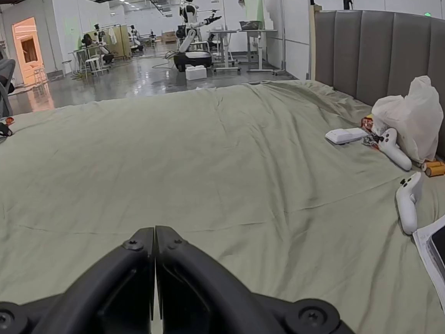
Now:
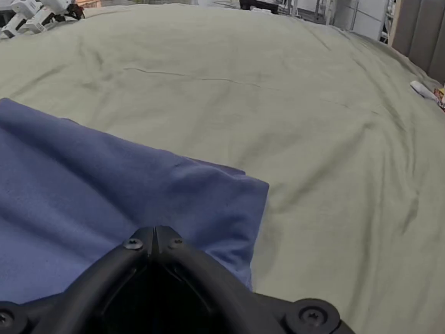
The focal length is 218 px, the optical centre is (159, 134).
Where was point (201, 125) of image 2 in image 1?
[56, 288]
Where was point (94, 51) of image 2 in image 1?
[4, 196]
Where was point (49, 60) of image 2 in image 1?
out of view
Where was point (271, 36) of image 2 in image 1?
[163, 139]
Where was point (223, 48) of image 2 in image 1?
[104, 180]
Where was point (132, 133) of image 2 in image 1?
[15, 295]
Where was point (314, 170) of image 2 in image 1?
hidden
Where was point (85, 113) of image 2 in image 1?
out of view
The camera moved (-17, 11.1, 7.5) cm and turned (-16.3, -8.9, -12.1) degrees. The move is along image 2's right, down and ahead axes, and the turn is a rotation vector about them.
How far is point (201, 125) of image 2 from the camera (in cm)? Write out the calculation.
Same point in image 1: (56, 288)
Lens distortion: too large to triangulate
Depth ≈ 21.2 cm
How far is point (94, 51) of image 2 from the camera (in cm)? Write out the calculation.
Same point in image 1: (4, 196)
Lens distortion: too large to triangulate
Depth ≈ 40.0 cm
